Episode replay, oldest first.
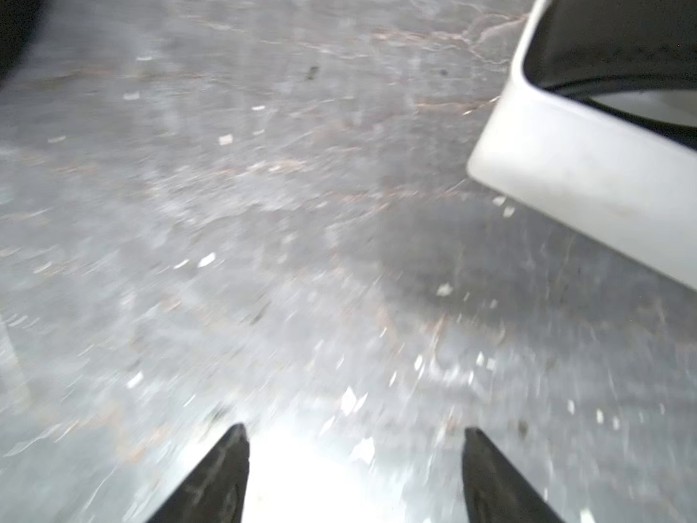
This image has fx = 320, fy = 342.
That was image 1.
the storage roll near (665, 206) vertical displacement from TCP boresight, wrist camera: up: 0.05 m
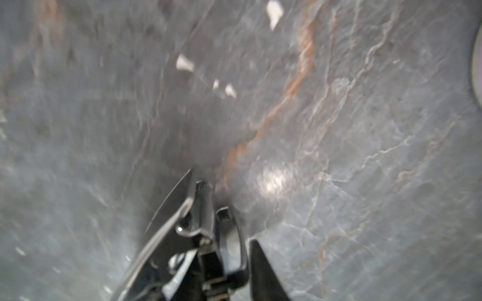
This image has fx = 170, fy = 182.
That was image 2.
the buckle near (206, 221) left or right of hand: left
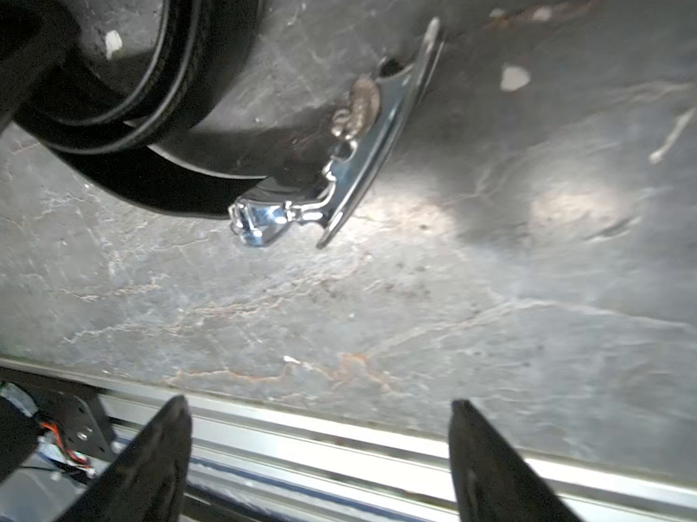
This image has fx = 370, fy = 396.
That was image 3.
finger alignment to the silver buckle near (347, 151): right: 0.01 m; up: 0.05 m
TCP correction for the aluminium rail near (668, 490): right: 0.14 m; down: 0.07 m
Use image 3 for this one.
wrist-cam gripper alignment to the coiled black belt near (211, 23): left: 0.04 m; up: 0.08 m
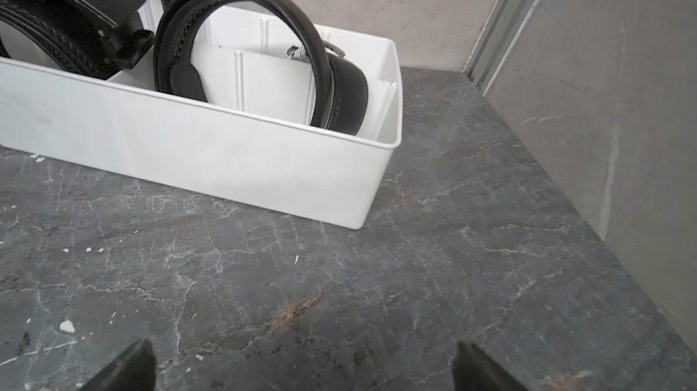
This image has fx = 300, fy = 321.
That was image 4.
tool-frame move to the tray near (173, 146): left: 0.10 m; up: 0.02 m; forward: 0.13 m
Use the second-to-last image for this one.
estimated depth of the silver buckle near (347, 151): 0.13 m
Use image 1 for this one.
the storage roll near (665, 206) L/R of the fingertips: right
